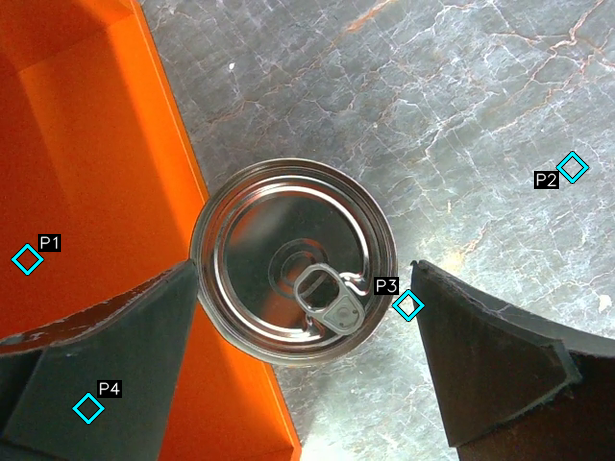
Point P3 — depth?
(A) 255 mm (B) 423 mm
A
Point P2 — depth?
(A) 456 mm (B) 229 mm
B
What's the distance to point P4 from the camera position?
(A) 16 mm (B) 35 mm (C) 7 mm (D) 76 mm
D
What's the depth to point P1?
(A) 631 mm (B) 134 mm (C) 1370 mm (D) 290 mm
D
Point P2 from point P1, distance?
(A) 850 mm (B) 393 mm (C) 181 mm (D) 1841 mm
B
